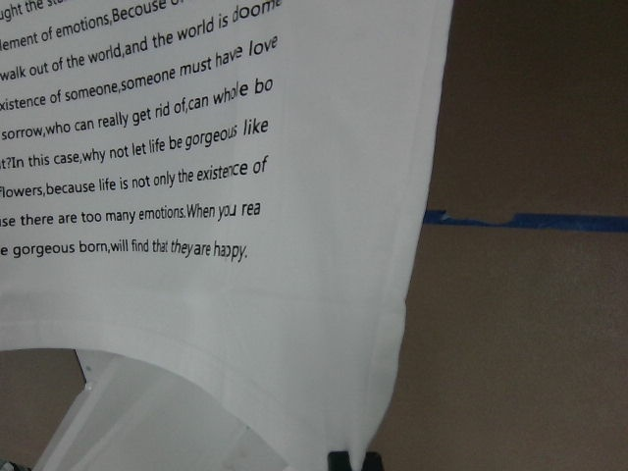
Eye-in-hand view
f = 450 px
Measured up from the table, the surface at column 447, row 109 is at 0 centimetres.
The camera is 29 centimetres above the table.
